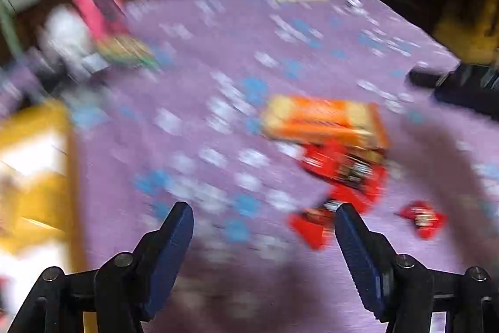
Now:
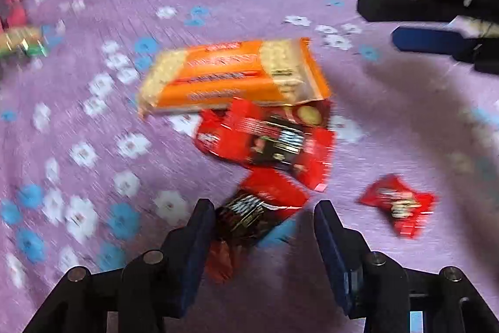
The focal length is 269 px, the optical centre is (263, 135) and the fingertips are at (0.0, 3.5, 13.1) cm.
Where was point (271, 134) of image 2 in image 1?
[348, 163]
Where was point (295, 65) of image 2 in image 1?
[368, 123]
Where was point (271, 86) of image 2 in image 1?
[352, 134]
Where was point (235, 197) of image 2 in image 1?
[324, 201]
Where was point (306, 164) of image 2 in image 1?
[368, 186]
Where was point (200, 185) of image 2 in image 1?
[302, 190]
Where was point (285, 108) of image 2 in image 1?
[359, 149]
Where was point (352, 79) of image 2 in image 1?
[403, 136]
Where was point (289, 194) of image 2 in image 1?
[356, 203]
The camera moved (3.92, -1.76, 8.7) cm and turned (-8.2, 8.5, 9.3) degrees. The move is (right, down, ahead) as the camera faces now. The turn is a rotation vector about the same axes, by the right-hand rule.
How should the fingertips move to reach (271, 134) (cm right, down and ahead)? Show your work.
Match in image 1: (348, 163)
Lens distortion: too large to triangulate
Estimated depth ≈ 14.8 cm
Right of the camera = (x - centre x) × depth / focal length = (271 - 263) × 14.8 / 269 = 0.4 cm
Down from the camera = (y - centre y) × depth / focal length = (134 - 135) × 14.8 / 269 = -0.1 cm
From the fingertips = (right, down, depth) - fingertips = (0.4, -0.1, 14.8) - (0.0, 3.5, 13.1) = (0.4, -3.6, 1.7) cm
Between the fingers? no
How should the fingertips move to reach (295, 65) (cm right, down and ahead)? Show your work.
Match in image 1: (368, 123)
Lens distortion: too large to triangulate
Estimated depth ≈ 16.6 cm
Right of the camera ≈ 2.0 cm
Down from the camera ≈ -4.5 cm
From the fingertips = (right, down, depth) - fingertips = (2.0, -4.5, 16.6) - (0.0, 3.5, 13.1) = (2.0, -8.0, 3.5) cm
Between the fingers? no
